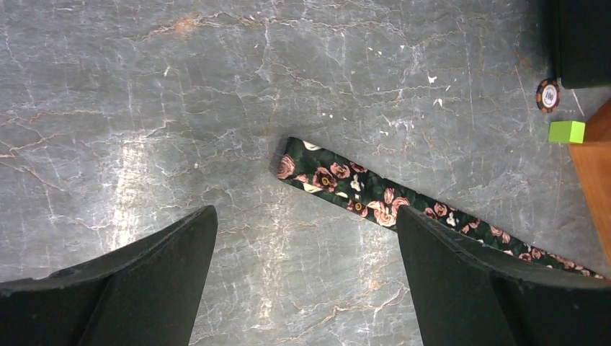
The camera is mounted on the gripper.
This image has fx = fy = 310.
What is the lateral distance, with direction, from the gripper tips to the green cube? 30.9 cm right
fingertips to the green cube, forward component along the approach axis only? 18.9 cm
